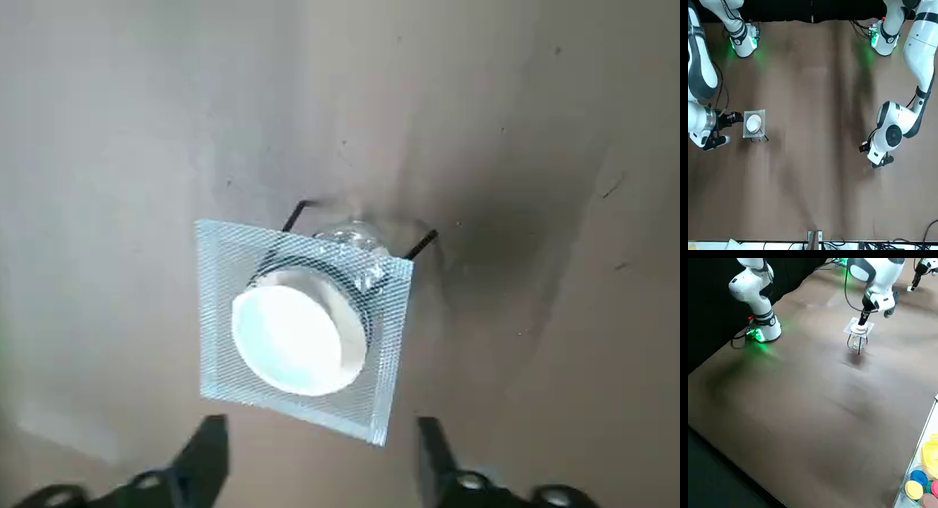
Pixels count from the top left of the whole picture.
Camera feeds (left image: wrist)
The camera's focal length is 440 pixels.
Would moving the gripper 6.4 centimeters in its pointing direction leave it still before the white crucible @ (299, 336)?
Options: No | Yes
Yes
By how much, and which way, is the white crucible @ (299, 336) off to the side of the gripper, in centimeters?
left by 1.9 centimeters
